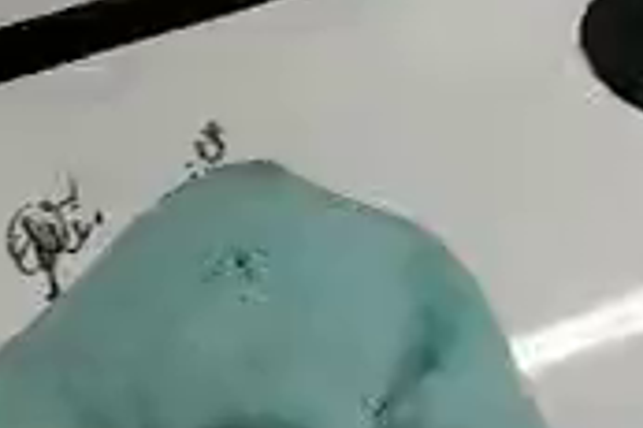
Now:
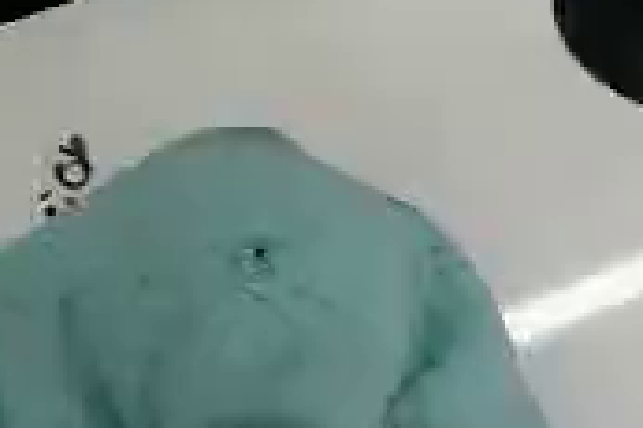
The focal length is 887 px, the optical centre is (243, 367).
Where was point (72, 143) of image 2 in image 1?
[209, 127]
